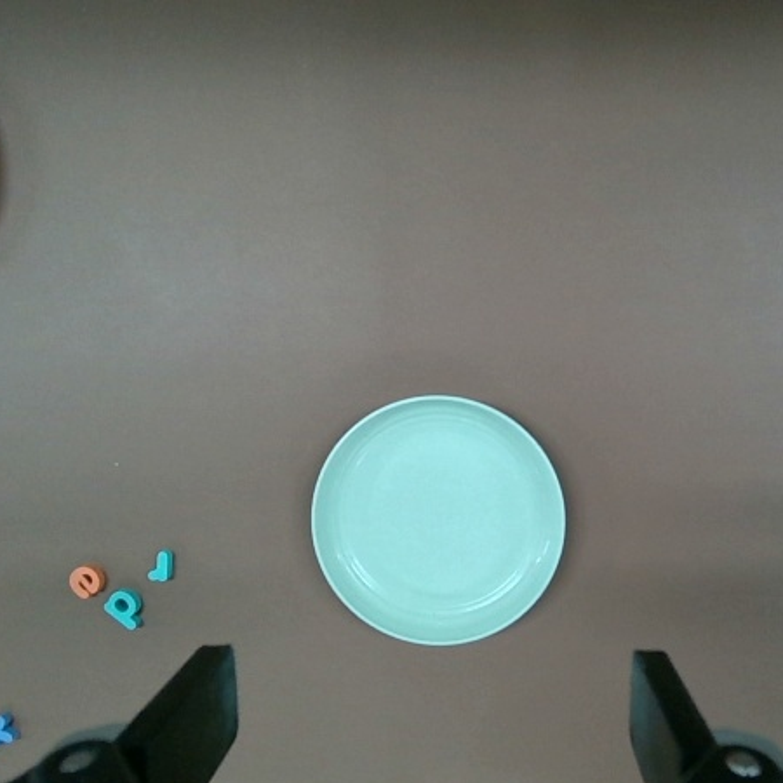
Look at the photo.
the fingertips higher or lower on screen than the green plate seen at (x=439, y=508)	lower
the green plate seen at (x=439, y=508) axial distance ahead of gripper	37.8cm
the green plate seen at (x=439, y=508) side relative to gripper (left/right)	left
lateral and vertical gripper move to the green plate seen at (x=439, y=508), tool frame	2.2cm left and 5.6cm down
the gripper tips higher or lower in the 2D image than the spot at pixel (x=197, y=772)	higher
